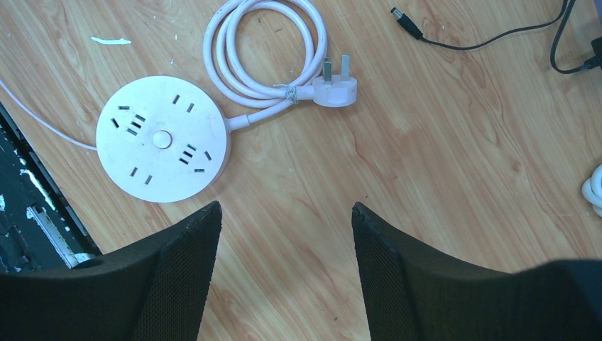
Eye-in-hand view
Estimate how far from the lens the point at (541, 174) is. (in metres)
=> 0.283
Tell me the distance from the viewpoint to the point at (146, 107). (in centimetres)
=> 23.8
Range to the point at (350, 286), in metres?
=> 0.285
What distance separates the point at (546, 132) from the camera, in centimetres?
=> 28.0
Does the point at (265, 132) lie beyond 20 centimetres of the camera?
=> Yes.
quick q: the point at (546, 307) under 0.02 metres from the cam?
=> No.
